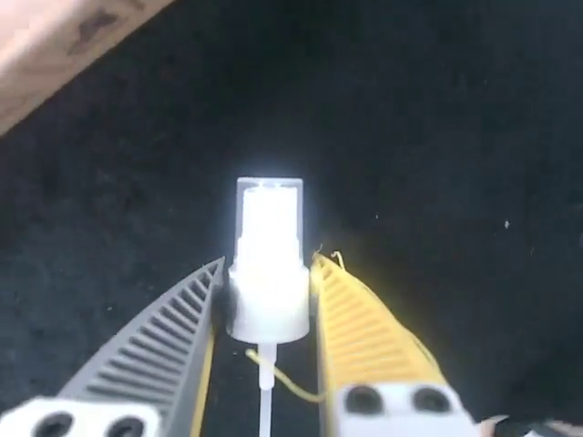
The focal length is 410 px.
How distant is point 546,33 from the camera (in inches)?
5.22

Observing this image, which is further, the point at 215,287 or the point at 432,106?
the point at 432,106

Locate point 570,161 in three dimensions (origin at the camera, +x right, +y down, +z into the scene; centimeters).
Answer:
(10.0, -1.8, 14.4)

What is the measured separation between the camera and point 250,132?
135 millimetres

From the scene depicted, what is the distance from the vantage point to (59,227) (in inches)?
5.51

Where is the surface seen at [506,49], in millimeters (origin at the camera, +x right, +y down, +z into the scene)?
(72, -53, 133)

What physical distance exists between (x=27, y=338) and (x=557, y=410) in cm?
21.4

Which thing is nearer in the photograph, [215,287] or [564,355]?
[215,287]

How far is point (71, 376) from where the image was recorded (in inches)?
6.18

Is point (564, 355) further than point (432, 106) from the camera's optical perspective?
Yes

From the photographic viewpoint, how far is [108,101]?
13.0 cm

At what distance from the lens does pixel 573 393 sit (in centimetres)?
17.1

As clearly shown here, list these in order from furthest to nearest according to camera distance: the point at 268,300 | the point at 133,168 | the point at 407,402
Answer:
the point at 133,168, the point at 268,300, the point at 407,402

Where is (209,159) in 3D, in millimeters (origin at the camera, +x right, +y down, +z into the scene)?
(-24, -18, 136)

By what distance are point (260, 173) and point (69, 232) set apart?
2.68 inches

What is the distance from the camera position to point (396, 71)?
0.133m

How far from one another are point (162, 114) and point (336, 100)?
56 mm

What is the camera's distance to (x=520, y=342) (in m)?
0.163

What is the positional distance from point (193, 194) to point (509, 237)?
0.114 m

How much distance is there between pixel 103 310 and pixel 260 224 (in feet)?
0.254

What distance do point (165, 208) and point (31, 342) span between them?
0.239 ft

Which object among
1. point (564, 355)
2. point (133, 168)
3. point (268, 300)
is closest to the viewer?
point (268, 300)

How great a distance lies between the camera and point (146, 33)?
125 mm
